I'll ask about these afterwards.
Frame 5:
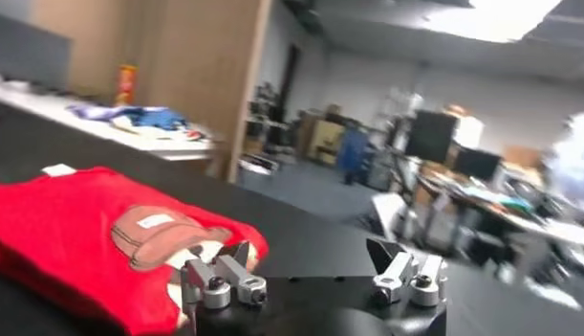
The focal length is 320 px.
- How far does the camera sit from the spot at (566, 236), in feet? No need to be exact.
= 4
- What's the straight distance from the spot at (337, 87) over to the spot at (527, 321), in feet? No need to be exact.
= 24
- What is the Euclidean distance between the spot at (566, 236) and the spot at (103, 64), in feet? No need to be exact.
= 8
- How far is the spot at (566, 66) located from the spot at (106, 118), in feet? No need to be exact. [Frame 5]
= 24
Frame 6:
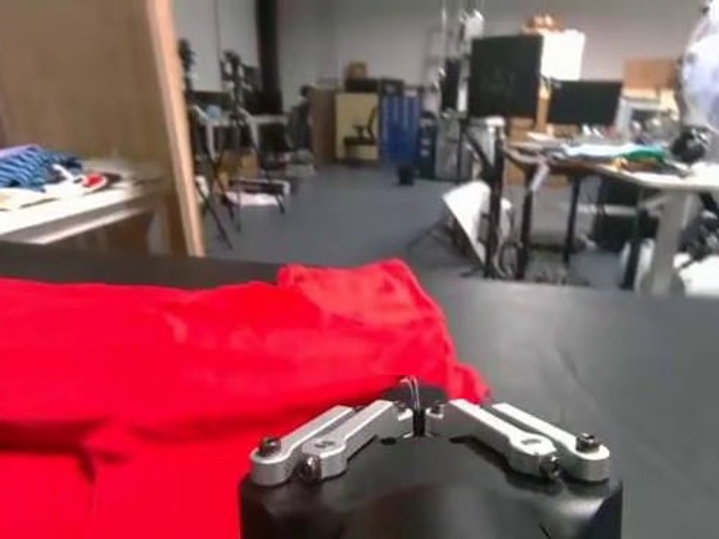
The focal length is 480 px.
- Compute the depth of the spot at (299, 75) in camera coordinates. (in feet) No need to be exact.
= 24
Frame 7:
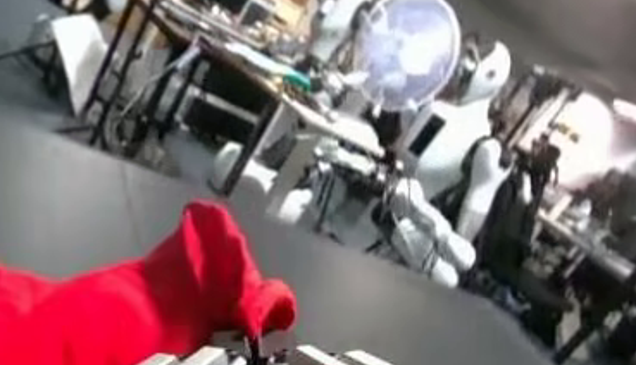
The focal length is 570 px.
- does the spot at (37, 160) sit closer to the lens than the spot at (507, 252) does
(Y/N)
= Y
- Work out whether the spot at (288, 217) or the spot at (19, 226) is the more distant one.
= spot at (288, 217)
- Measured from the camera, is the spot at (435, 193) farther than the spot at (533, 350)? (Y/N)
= Y
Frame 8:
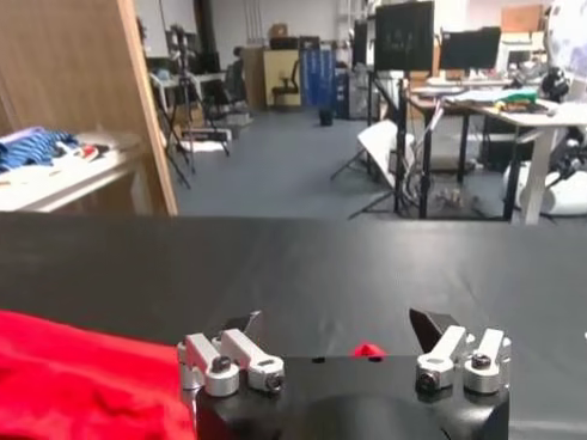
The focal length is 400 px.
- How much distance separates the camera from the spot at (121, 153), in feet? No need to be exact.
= 4
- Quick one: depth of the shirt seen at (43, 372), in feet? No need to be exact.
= 1
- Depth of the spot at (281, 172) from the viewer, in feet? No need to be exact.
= 12
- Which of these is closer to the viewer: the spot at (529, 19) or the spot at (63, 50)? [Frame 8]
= spot at (63, 50)
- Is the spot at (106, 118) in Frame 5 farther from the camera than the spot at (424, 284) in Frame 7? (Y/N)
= Y
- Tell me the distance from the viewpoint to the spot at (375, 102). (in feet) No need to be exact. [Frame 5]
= 24
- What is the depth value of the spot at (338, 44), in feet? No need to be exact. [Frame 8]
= 22
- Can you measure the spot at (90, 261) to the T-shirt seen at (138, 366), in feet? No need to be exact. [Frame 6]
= 1
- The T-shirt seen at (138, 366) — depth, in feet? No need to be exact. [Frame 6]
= 1
